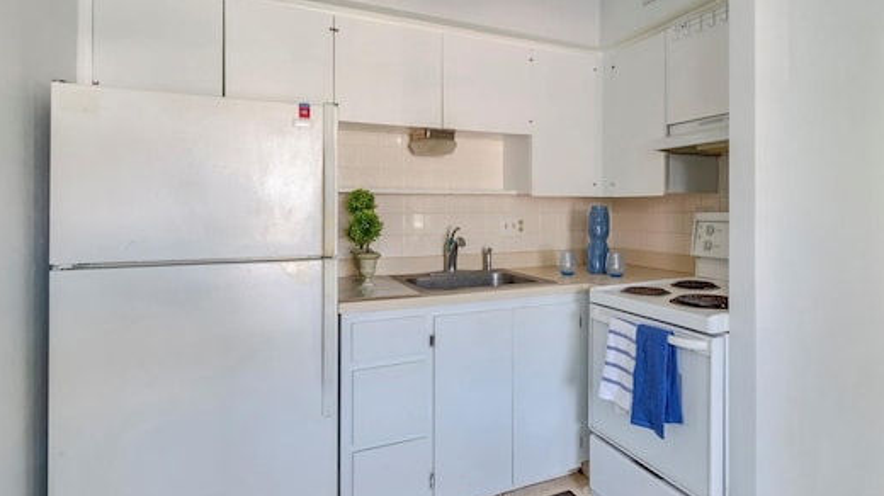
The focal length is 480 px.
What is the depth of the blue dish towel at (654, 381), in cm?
167.0
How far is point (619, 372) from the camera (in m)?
1.850
